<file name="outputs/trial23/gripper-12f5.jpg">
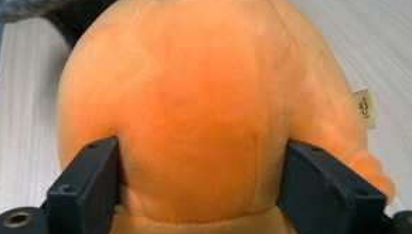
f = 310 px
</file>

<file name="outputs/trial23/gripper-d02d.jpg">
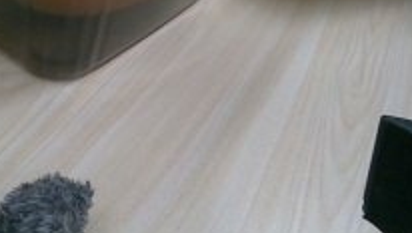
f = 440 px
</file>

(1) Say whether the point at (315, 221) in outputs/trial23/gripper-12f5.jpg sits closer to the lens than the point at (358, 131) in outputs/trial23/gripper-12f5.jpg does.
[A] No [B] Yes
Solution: [B]
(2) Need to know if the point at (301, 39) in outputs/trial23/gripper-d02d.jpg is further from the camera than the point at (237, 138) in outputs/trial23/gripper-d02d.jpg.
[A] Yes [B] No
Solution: [A]
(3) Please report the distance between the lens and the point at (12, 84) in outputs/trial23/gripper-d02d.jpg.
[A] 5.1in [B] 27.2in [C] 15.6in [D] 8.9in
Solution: [D]
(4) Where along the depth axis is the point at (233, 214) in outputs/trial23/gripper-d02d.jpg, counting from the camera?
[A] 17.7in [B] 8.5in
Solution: [B]
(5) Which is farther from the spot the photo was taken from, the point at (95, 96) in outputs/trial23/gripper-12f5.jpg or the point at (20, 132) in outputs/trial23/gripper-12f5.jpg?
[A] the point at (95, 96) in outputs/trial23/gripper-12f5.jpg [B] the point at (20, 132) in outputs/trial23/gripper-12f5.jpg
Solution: [B]
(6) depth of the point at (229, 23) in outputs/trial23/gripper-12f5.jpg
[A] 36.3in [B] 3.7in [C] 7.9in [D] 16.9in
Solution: [B]
